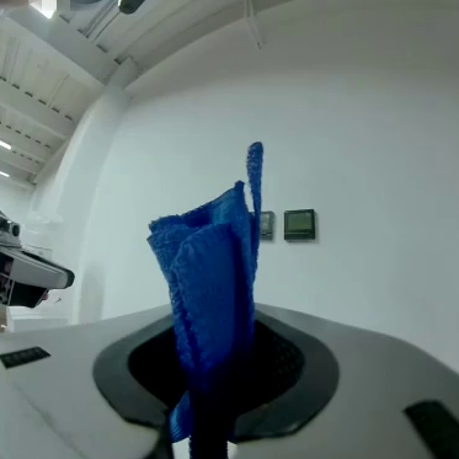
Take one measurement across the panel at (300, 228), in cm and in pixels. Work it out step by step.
Actual size ~ 8.6 cm
Endpoints: (300, 209), (300, 240)
Apparent size = 240 - 209 = 31 px
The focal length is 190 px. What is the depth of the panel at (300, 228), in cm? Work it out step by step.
Depth = focal length * actual size / apparent size = 190 * 8.6 / 31 = 52.7 cm
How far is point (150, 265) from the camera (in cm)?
74.0
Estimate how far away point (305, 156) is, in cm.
55.2
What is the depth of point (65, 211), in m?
1.065
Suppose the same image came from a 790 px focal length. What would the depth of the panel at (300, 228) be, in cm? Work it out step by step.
Depth = focal length * actual size / apparent size = 790 * 8.6 / 31 = 219.2 cm
